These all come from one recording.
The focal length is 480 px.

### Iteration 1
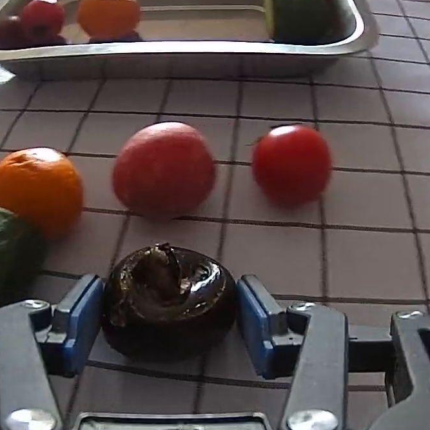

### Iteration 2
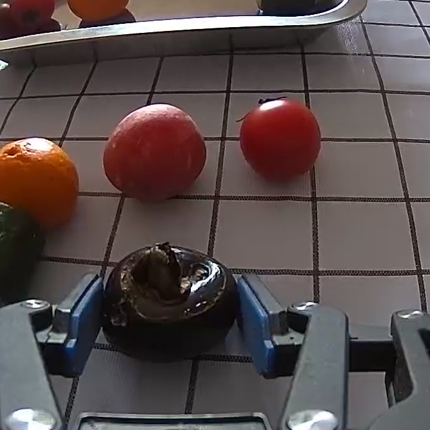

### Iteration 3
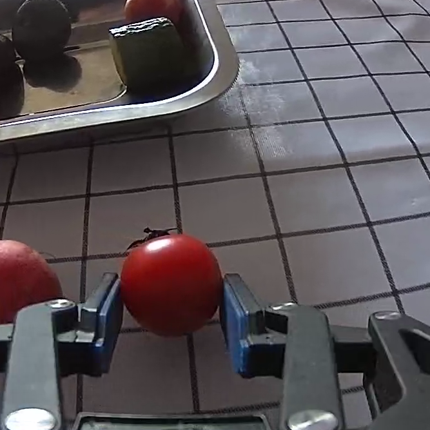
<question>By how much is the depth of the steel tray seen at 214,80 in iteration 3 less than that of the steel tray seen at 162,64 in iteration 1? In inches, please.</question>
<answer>1.7 inches.</answer>
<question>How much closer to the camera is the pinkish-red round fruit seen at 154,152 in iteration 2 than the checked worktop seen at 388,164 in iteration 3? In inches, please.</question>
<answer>1.3 inches.</answer>
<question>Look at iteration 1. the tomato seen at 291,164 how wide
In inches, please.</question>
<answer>Roughly 1.3 inches.</answer>
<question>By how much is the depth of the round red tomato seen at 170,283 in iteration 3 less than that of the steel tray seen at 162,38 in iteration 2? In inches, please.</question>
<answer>5.3 inches.</answer>
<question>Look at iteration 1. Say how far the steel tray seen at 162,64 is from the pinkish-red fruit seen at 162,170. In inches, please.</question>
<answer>Roughly 4.1 inches.</answer>
